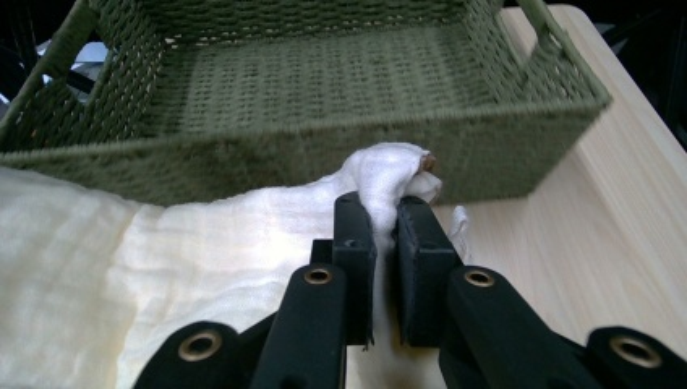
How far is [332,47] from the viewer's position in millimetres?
433

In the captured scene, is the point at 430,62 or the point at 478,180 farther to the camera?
the point at 430,62

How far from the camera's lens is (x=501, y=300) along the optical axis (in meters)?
0.062

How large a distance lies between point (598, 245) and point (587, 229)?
0.051ft

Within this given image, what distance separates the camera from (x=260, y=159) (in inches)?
9.06

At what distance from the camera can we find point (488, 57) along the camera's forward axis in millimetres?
375

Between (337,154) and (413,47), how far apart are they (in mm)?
261

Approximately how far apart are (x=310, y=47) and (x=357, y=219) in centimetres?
39.5

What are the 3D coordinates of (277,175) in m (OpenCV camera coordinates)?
(-0.046, -0.013, 0.250)

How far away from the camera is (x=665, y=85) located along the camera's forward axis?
1.087m

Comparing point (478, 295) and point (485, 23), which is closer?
point (478, 295)

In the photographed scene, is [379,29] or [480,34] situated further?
[379,29]

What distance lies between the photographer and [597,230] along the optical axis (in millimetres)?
296

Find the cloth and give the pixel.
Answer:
(201, 250)

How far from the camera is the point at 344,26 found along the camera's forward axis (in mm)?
436

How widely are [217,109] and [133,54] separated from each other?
101mm

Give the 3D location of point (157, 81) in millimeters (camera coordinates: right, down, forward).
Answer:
(-218, -132, 413)

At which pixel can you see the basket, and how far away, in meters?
(324, 80), 0.404 meters

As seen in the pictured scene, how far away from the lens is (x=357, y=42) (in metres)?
0.436
